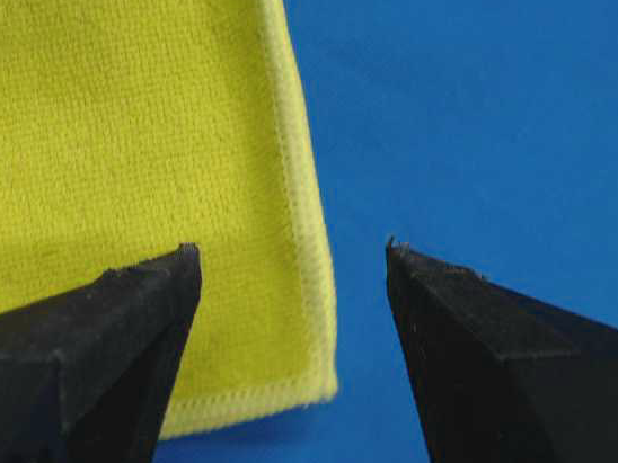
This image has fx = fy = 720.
Where along the depth axis is the spot at pixel (138, 106), counting from the camera? [cm]

18.5 cm.

Where along the depth axis is the spot at pixel (434, 231), counting from the camera? [cm]

19.5 cm.

Where along the depth axis is the spot at pixel (148, 79), counting from the camera? [cm]

18.5 cm.

